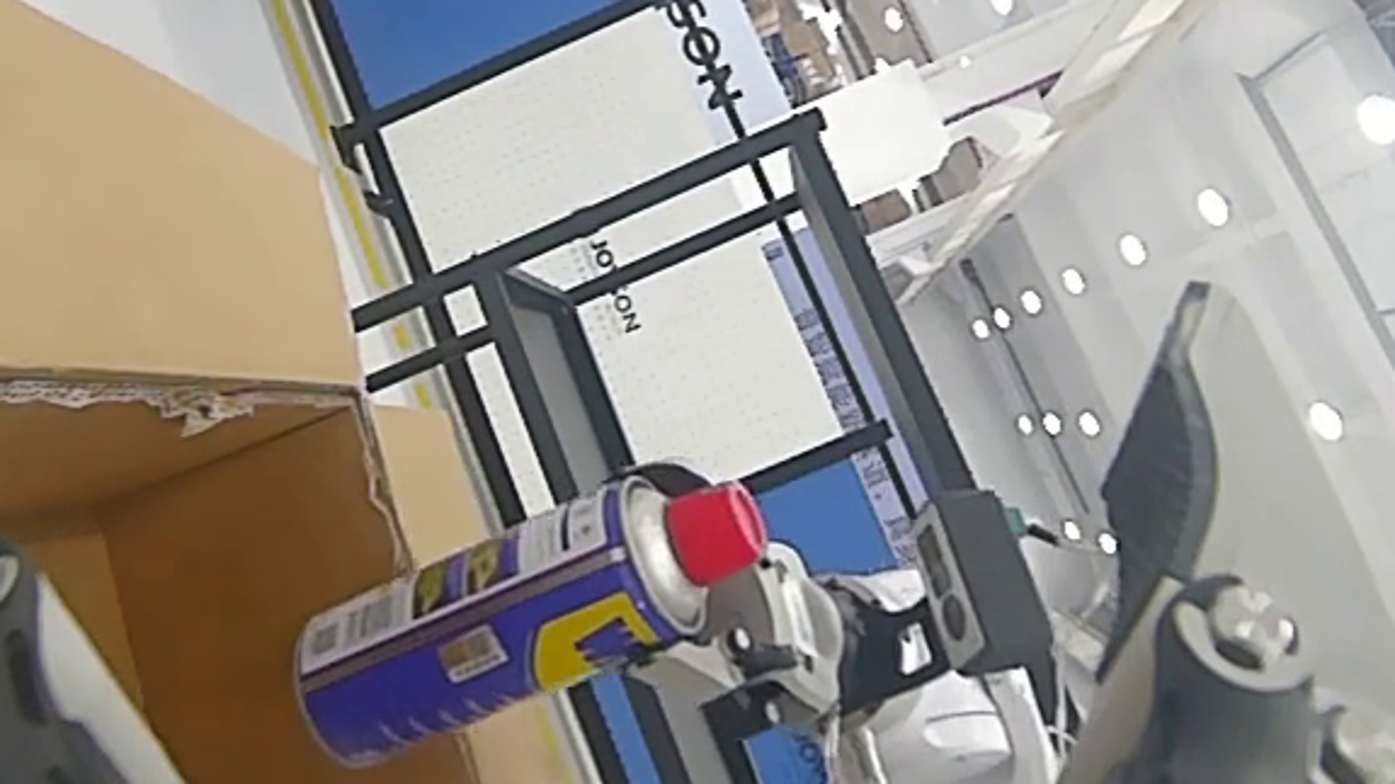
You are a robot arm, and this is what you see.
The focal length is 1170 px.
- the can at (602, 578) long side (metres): 0.19
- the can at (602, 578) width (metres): 0.06
